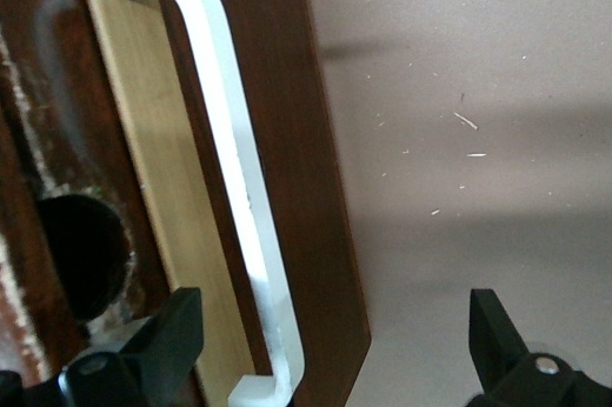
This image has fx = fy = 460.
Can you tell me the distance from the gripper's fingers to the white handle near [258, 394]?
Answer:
around 4.7 cm
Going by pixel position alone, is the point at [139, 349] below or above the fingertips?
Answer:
below
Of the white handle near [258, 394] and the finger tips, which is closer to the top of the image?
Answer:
the finger tips
